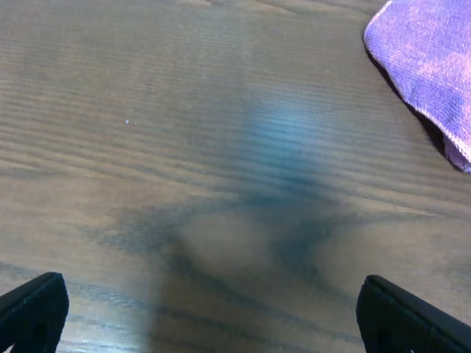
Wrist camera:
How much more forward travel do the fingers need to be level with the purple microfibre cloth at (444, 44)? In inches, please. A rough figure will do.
The fingertips would draw even with the purple microfibre cloth at (444, 44) after a forward move of 8 in.
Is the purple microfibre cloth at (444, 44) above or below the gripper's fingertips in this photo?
In the photo, the purple microfibre cloth at (444, 44) is above the gripper's fingertips.
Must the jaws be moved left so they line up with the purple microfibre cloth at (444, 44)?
no
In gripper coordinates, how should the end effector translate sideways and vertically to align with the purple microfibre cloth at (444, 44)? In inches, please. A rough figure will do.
To line the gripper up with the purple microfibre cloth at (444, 44) in its own frame, it should move 7 in to the right and 2 in up.
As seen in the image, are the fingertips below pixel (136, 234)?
Yes.
